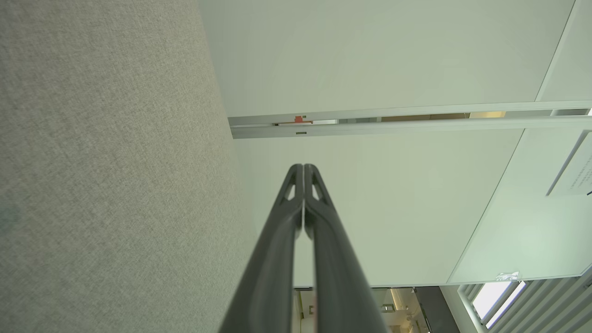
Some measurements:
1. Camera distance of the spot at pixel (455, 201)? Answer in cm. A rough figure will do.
90 centimetres
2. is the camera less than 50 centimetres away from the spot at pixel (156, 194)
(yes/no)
Yes
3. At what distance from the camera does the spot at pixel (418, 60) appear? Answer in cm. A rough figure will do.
64 centimetres
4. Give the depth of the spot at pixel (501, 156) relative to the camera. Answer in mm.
795 millimetres
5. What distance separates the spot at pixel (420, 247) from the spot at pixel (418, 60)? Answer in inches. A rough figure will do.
34 inches
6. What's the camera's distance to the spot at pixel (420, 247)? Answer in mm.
1059 millimetres
